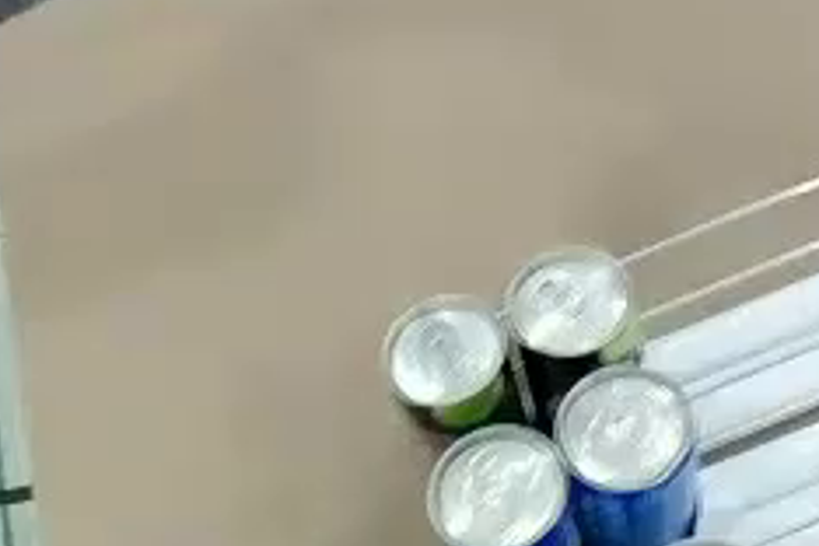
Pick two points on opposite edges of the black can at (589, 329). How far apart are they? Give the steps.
Actual size ≈ 5.0 cm
Endpoints: (517, 348), (636, 318)
Size in the image = √((636 - 517)² + (348 - 318)²) = 123 px
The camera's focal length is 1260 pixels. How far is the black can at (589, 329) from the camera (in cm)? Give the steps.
Depth = focal length · actual size / size in the image = 1260 · 5.0 / 123 = 51.2 cm
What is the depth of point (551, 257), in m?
0.524
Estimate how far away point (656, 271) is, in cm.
64.8
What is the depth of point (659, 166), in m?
0.676
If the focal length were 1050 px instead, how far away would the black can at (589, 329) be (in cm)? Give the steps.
Depth = focal length · actual size / size in the image = 1050 · 5.0 / 123 = 42.7 cm
